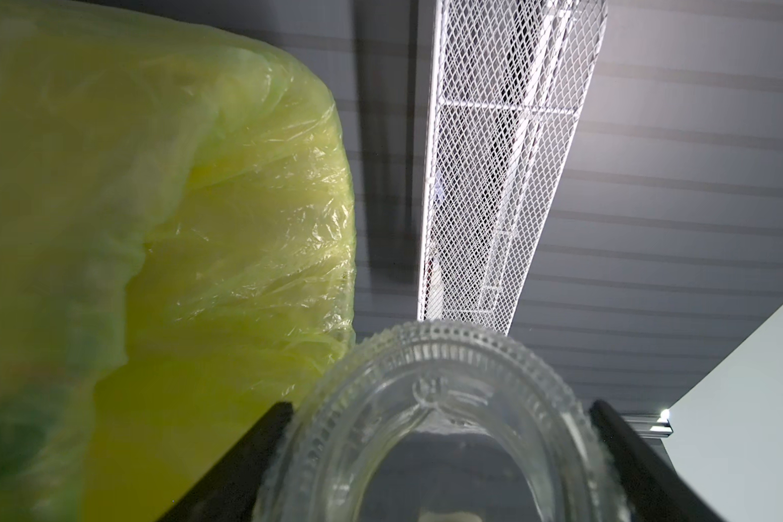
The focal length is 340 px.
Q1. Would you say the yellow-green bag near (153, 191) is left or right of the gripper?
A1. left

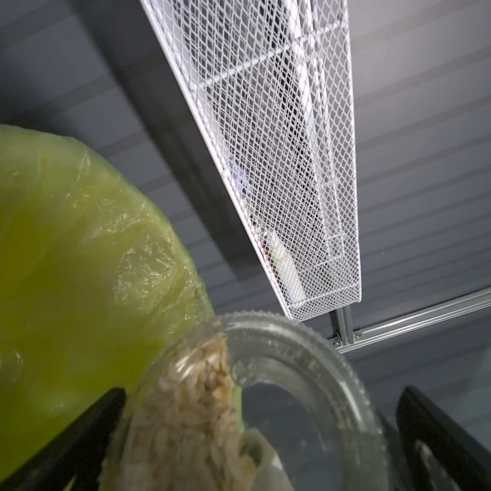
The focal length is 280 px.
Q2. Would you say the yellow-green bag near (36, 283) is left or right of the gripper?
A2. left

